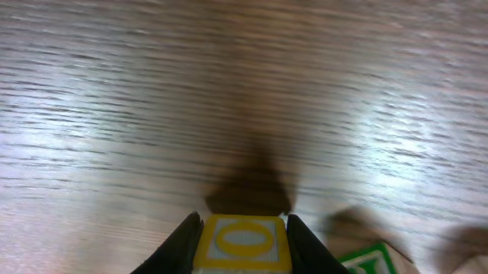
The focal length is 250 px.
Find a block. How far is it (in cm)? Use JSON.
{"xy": [242, 243], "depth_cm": 7.3}
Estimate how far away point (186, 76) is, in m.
0.066
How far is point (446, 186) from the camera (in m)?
0.084
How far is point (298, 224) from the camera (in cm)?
8.2
